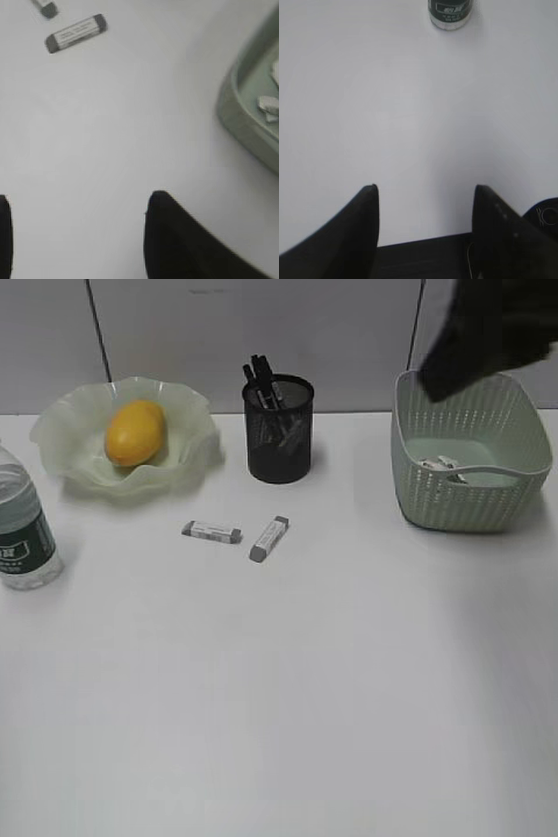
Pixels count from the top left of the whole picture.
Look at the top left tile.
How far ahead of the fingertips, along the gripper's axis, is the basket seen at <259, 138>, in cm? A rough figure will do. 18 cm
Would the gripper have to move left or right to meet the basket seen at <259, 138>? Right
